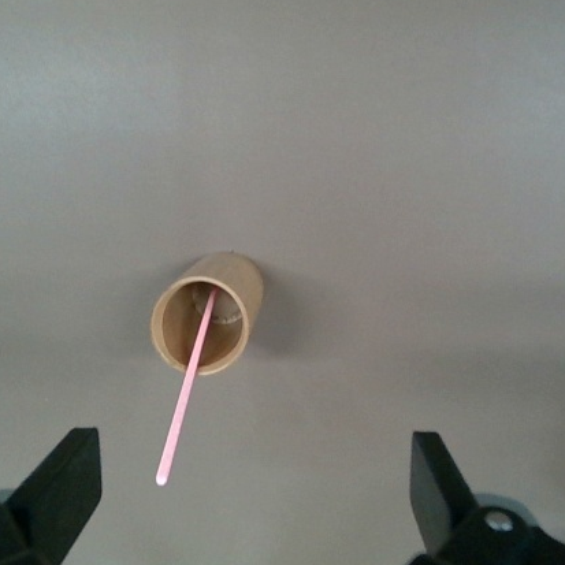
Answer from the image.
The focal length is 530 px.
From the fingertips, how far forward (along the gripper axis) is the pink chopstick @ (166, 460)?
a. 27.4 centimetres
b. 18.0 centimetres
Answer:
b. 18.0 centimetres
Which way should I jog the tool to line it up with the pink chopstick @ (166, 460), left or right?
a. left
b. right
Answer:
a. left
